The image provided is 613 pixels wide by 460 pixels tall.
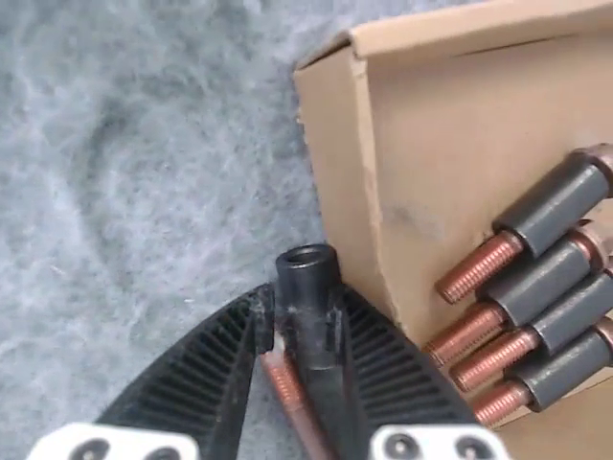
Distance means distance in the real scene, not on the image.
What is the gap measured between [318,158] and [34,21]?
79 millimetres

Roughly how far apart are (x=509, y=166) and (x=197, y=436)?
0.433 ft

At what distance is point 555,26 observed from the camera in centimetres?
12.1

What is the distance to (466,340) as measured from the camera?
0.15 meters

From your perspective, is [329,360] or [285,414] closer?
[329,360]

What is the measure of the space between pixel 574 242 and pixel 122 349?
0.15 metres

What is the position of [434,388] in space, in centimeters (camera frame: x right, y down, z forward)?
(2.4, 3.3, 9.0)

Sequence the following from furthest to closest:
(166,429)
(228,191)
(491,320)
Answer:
(491,320), (228,191), (166,429)

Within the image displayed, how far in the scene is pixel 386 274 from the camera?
107mm

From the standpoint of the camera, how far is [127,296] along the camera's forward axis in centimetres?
12.3

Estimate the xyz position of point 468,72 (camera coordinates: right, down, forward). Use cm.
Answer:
(5.0, -5.2, 14.4)

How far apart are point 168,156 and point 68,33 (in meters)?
0.04

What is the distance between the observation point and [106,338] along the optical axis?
0.405 ft

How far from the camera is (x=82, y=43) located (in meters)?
0.11

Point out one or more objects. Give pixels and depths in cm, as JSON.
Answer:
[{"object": "black sleeve", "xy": [308, 278], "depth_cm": 11.7}, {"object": "copper bolt", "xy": [285, 384], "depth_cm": 13.2}, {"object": "cardboard box", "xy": [335, 154], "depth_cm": 11.0}]

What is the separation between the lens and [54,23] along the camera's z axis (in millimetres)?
109

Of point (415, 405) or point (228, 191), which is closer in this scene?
point (415, 405)

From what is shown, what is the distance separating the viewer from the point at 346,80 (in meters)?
0.09
